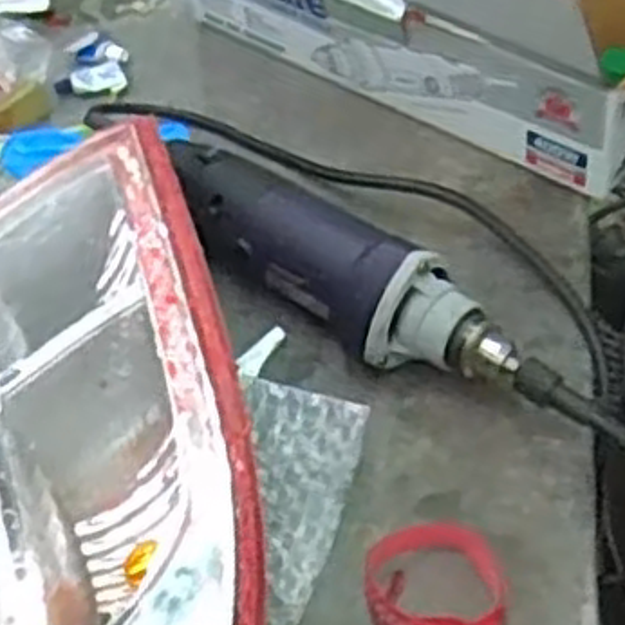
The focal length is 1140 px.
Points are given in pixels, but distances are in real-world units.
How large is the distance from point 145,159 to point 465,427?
0.199 m

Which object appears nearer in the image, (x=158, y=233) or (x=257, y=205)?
(x=158, y=233)

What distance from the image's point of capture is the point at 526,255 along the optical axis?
1.965ft

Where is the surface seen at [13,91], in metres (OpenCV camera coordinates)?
(-0.188, -0.139, 0.723)

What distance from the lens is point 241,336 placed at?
0.603 meters

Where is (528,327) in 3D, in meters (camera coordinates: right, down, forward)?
(0.112, 0.008, 0.590)

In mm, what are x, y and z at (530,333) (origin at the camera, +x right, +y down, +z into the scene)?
(112, 11, 588)

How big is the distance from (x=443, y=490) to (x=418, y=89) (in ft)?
0.841

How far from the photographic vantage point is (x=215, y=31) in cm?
77.5

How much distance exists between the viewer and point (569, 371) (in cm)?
56.1

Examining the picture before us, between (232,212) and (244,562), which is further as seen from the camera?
(232,212)

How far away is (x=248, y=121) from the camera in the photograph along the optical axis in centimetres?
71.6

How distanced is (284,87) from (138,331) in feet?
1.018

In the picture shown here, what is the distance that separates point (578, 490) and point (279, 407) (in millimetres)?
143

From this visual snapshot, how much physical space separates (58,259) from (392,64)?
0.242 metres

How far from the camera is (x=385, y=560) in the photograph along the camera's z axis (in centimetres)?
50.2

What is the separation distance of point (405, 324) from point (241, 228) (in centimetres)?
9.9

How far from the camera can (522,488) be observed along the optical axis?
0.525 meters

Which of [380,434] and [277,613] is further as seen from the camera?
[380,434]

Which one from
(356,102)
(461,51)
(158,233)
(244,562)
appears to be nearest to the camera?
(244,562)

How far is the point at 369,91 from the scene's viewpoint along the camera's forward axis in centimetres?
70.8

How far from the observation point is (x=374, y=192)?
0.647 meters

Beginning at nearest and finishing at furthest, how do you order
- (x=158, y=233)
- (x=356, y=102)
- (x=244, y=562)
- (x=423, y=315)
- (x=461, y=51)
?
(x=244, y=562)
(x=158, y=233)
(x=423, y=315)
(x=461, y=51)
(x=356, y=102)
